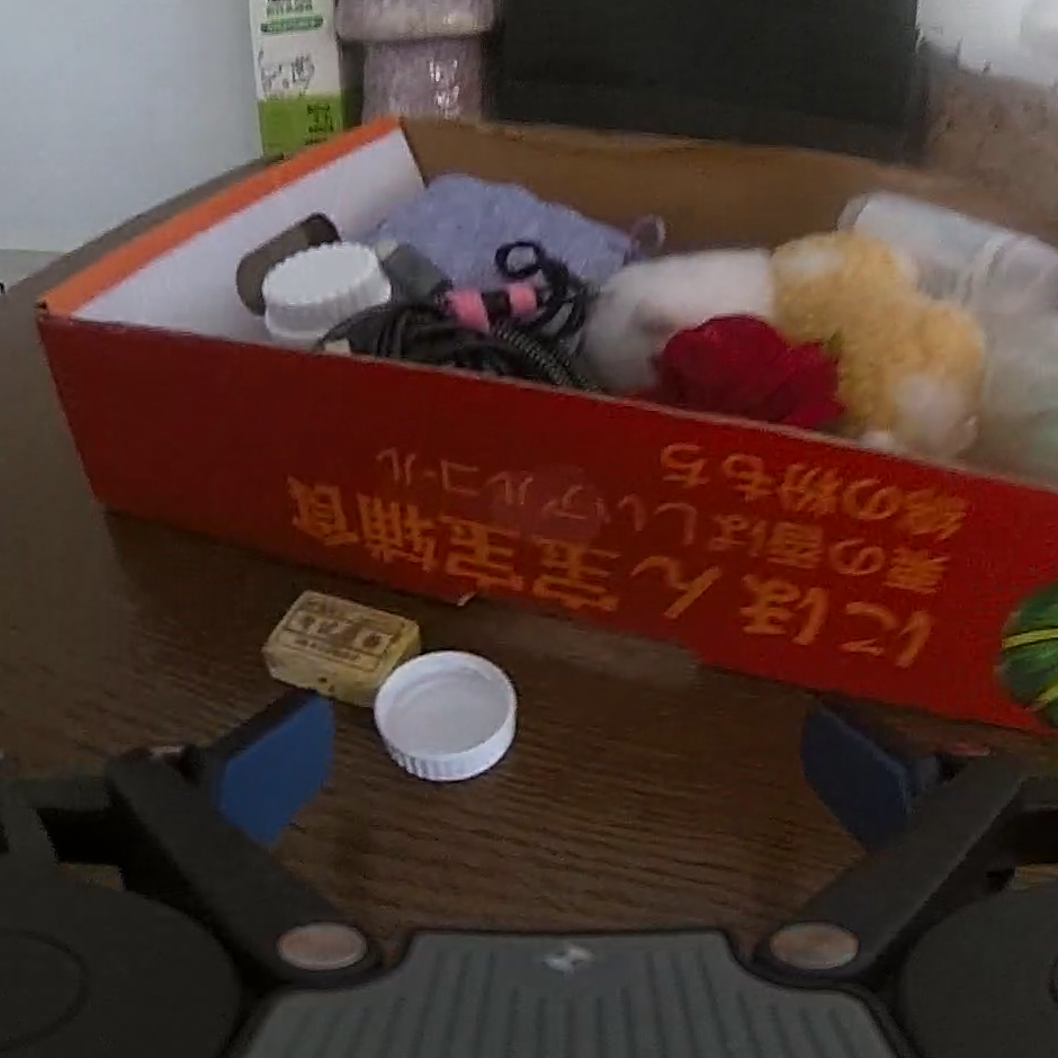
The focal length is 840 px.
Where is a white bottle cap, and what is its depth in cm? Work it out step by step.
Location: (447, 709)
Opposite edges: (375, 716), (516, 716)
Apparent size = 516 - 375 = 141 px
Physical size ≈ 3.0 cm
Distance from the camera = focal length · physical size / apparent size = 840 · 3.0 / 141 = 17.9 cm
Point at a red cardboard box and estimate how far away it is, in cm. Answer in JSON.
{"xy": [816, 562], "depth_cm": 16.4}
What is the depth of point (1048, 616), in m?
0.153
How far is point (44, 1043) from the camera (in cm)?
3.8
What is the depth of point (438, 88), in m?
0.526
